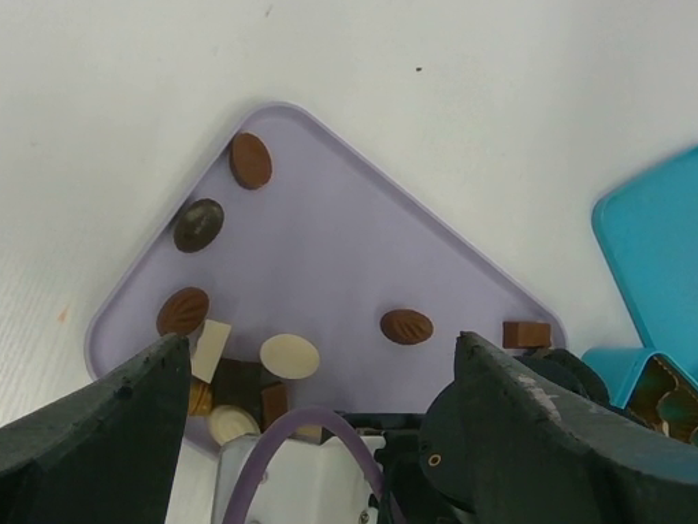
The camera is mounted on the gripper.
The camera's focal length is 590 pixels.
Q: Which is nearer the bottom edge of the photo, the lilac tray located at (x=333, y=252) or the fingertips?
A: the fingertips
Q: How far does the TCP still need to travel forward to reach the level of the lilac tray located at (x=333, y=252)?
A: 189 mm
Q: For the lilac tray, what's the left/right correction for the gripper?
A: 7 mm to the right
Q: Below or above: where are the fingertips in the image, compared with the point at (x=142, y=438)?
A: above
